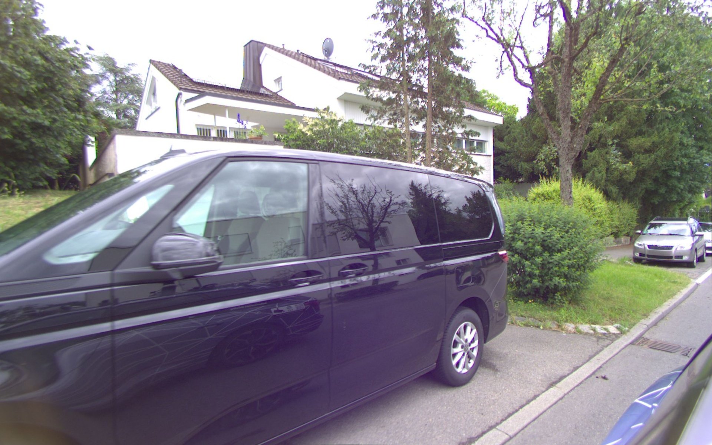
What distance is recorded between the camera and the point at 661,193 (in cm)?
2130

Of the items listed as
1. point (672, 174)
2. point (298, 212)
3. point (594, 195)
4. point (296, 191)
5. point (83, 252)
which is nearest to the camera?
point (83, 252)

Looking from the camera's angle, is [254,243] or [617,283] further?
[617,283]

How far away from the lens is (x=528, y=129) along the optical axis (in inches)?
918

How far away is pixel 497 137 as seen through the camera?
22102mm

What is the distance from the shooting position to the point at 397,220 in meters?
3.12

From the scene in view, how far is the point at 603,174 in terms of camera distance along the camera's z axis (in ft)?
55.1

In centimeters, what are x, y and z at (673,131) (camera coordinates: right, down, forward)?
(1543, -399, 1764)

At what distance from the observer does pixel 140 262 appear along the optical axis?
3.05 metres

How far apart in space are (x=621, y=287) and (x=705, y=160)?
19.5 m

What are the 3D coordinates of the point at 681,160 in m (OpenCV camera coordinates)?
(17.76, -3.00, 19.82)

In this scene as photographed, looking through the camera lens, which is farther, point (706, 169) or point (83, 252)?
point (706, 169)

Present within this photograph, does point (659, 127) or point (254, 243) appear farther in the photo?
point (659, 127)

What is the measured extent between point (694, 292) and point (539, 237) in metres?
4.65

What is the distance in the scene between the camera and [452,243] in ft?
10.3

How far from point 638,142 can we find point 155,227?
21.7m

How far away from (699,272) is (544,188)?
5198 mm

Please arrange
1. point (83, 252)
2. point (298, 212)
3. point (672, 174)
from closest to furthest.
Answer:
point (83, 252) → point (298, 212) → point (672, 174)

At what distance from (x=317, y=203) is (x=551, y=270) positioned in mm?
4404

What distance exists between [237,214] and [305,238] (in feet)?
4.39

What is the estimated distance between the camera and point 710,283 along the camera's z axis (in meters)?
8.44

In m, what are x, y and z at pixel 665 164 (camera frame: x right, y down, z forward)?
(17.50, -2.88, 20.48)

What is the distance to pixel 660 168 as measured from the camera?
59.6ft
